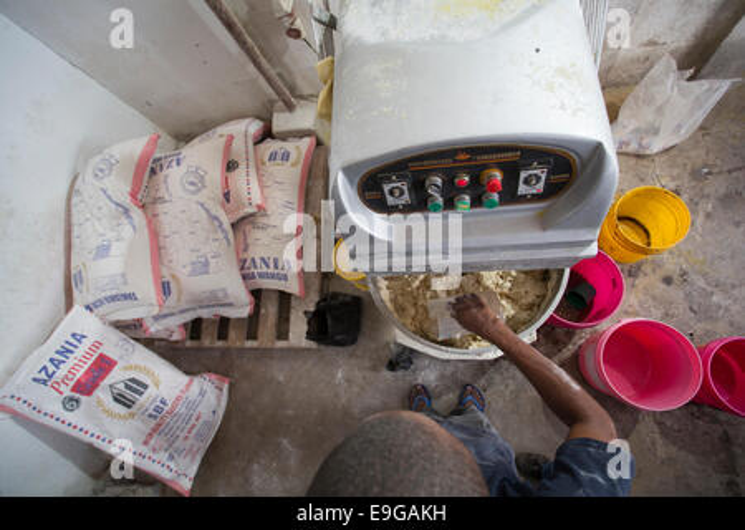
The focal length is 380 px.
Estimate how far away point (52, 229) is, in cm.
121.9
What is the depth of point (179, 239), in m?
1.24
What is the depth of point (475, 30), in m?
0.69
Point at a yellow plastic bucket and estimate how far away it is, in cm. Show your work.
Location: (644, 224)
Endpoints: (600, 245), (684, 204)
Apparent size = sqrt((684 - 600)^2 + (245 - 204)^2) = 93 px
Actual size: about 32.2 cm
Depth = focal length * actual size / apparent size = 380 * 32.2 / 93 = 131.6 cm
